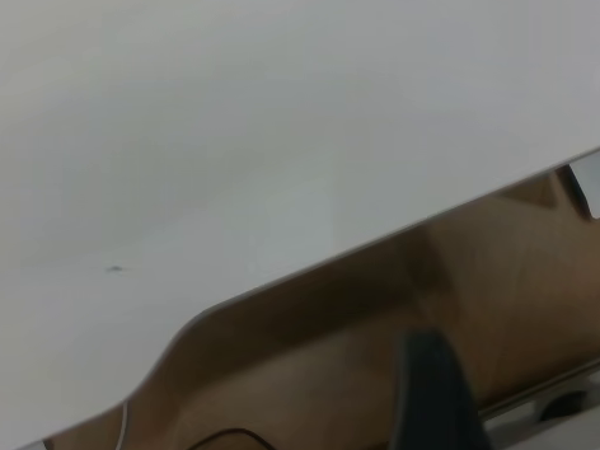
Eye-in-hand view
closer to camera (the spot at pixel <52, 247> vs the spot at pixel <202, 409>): the spot at pixel <52, 247>
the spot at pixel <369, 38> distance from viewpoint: 40.9 centimeters
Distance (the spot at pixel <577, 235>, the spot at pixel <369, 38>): 81.9 centimeters
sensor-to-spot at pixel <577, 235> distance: 113.6 centimeters
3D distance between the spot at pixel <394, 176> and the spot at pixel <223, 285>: 9.9 centimeters
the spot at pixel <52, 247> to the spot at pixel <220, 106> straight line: 10.9 centimeters
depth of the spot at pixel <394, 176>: 38.2 centimeters
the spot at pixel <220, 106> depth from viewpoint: 39.7 centimeters
